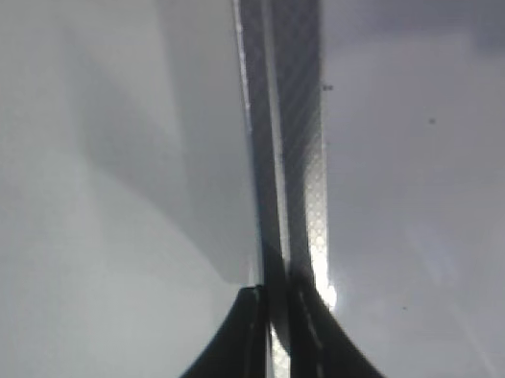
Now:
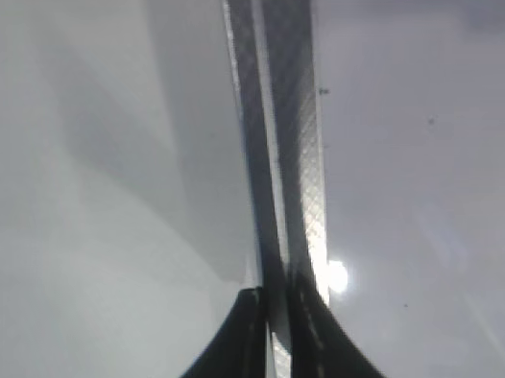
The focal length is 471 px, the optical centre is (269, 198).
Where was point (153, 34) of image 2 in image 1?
out of view
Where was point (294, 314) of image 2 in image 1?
on the gripper
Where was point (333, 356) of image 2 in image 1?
on the gripper
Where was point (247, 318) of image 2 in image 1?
on the gripper
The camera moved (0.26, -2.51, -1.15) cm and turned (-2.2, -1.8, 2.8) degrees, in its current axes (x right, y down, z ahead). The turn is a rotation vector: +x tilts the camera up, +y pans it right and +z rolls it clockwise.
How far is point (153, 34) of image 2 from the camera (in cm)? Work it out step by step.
Same point in image 1: out of view, so can't triangulate
Estimated depth ≈ 12.9 cm
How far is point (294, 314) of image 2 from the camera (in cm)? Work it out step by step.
Same point in image 1: it moves with the camera, so can't triangulate
Estimated depth ≈ 10.2 cm
